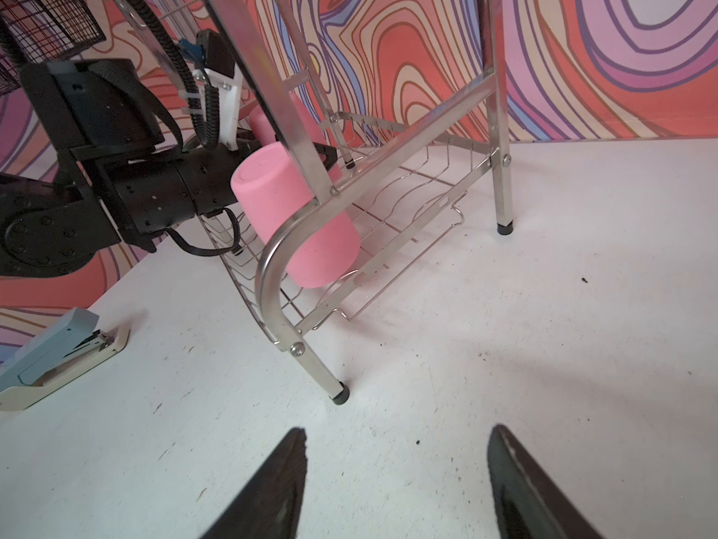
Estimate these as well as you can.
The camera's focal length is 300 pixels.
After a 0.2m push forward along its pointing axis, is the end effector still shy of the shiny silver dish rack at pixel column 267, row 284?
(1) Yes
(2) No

2

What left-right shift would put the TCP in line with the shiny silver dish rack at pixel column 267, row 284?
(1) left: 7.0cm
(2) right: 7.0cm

1

